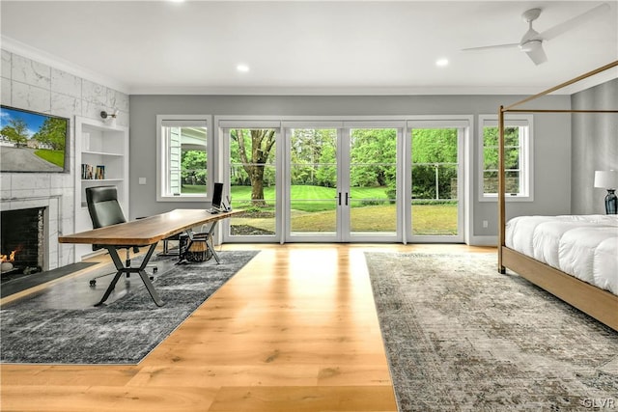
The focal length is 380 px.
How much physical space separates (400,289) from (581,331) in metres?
1.44

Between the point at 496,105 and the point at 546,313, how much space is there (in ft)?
14.1

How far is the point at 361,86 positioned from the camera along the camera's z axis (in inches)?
238

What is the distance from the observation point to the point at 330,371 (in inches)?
80.7

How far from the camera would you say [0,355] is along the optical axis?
88.7 inches

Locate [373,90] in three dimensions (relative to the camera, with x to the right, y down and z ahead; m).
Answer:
(1.05, -1.89, 6.18)

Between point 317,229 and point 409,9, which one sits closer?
point 409,9

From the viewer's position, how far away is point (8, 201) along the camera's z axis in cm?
394

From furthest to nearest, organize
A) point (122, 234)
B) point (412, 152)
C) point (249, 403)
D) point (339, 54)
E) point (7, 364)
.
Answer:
1. point (412, 152)
2. point (339, 54)
3. point (122, 234)
4. point (7, 364)
5. point (249, 403)

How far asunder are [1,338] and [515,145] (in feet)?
22.7

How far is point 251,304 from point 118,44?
3331mm

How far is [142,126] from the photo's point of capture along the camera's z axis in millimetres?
6293

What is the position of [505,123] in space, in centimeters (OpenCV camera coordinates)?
(321, -136, 619)

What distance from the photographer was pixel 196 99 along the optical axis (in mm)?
6324

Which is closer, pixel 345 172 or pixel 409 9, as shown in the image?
pixel 409 9

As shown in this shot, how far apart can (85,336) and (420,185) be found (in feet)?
17.3

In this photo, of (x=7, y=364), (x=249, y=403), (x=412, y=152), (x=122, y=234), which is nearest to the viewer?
(x=249, y=403)

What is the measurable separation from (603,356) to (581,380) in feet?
1.35

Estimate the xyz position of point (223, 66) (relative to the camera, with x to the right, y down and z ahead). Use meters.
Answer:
(-1.14, -1.87, 5.05)

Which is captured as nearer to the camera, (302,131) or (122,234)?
(122,234)

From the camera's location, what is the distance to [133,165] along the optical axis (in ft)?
20.7

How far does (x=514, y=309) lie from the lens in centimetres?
305

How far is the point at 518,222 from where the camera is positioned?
13.1 ft
